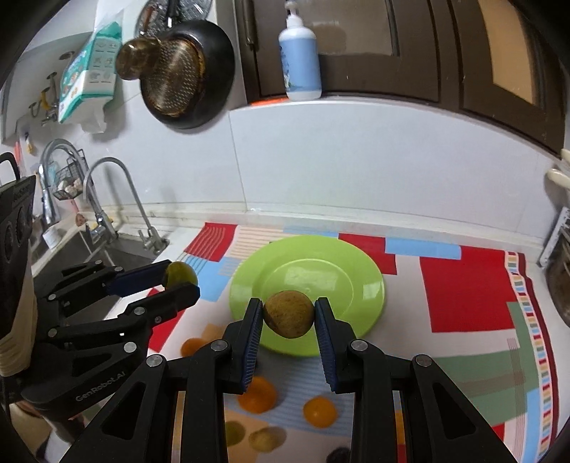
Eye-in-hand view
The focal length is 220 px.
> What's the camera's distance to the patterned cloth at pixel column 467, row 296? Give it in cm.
25.2 cm.
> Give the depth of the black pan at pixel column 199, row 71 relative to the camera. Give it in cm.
23.5 cm.
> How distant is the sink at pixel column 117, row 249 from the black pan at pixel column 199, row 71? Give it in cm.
52.1 cm.
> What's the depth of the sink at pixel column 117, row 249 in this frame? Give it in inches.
19.4 in.
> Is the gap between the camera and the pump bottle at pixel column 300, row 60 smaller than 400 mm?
Yep.
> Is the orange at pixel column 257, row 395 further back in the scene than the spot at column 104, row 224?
Nope.
